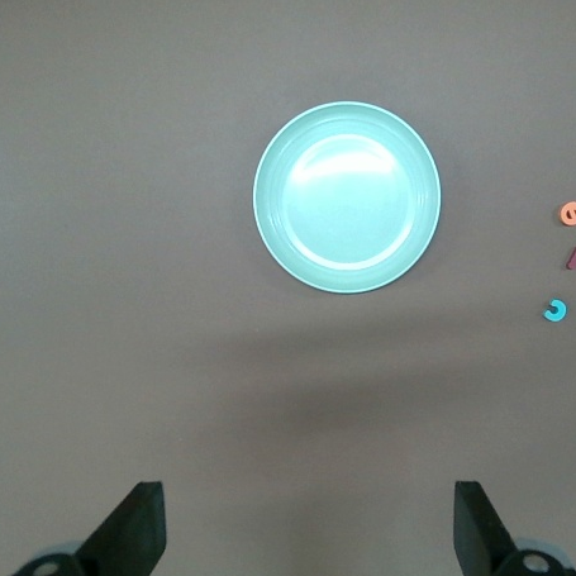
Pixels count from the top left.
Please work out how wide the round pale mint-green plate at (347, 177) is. 7.7 inches
